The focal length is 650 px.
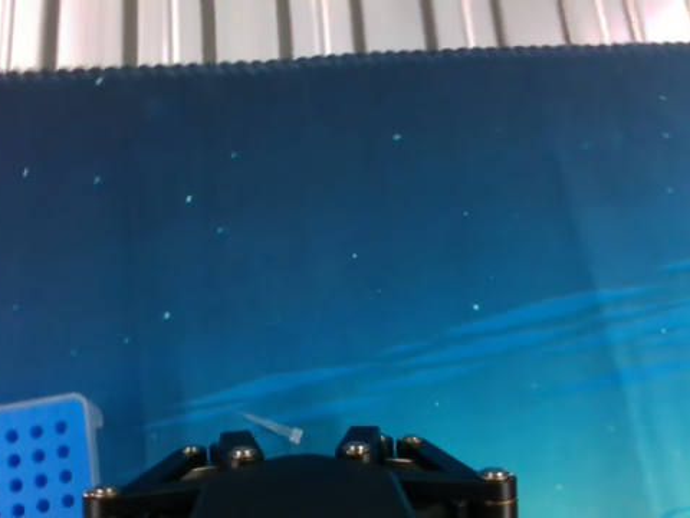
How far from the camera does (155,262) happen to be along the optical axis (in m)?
0.301

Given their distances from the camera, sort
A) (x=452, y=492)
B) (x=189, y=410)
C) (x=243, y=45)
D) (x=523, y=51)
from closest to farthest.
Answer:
(x=452, y=492), (x=189, y=410), (x=243, y=45), (x=523, y=51)

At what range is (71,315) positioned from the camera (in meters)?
0.288

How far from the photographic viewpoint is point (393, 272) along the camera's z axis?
1.045ft

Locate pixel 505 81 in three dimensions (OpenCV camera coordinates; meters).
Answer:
(0.087, -0.096, 0.362)

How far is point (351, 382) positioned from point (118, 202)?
0.140 metres

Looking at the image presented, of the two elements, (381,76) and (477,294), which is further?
(381,76)

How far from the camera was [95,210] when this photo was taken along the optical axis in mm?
304

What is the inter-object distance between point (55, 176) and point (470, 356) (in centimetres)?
21.6

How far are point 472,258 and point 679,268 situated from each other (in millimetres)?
108

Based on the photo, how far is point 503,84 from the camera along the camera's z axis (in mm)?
361

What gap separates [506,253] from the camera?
0.331 metres

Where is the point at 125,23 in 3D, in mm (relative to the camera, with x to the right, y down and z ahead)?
(-115, -123, 337)

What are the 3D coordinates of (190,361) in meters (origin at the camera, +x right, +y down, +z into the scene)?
(-0.070, 0.047, 0.290)

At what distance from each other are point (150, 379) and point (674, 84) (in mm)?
324

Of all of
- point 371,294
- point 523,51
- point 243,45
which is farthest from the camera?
point 523,51

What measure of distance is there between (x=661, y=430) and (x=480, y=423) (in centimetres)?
8.8

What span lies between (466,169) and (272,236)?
0.108 metres

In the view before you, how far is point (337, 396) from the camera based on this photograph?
0.972 feet

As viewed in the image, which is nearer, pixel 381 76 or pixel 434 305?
pixel 434 305

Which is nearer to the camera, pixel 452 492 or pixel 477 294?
pixel 452 492

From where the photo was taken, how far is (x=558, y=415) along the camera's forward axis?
310 millimetres

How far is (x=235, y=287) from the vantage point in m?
0.304
